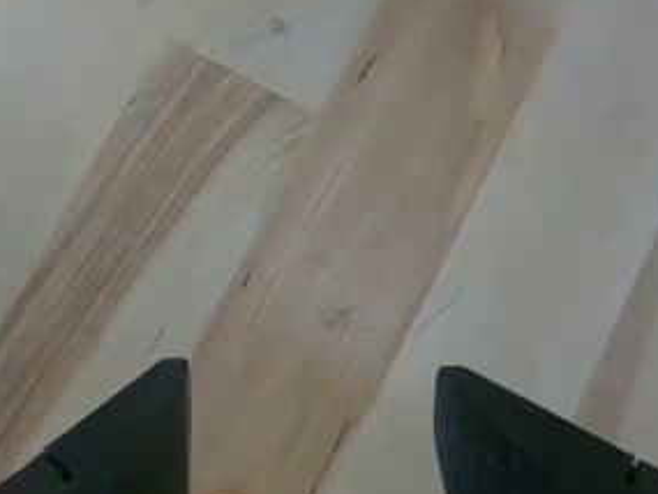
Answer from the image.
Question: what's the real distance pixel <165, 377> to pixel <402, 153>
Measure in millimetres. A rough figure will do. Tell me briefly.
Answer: About 105 mm apart.

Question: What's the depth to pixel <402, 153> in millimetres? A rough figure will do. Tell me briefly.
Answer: Looks like 187 mm.

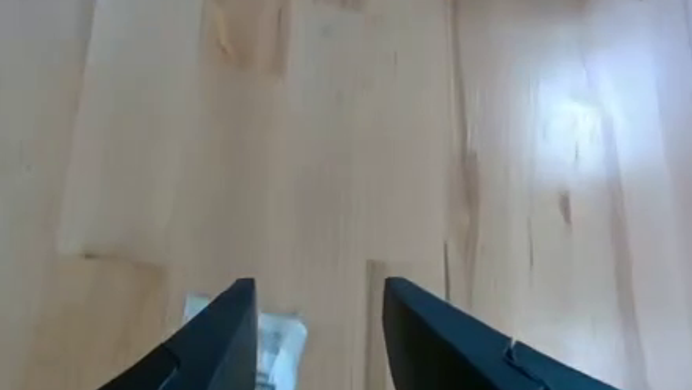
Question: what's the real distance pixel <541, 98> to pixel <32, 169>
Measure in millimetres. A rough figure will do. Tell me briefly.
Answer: About 274 mm apart.

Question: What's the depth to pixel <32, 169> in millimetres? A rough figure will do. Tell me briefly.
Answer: Looks like 180 mm.

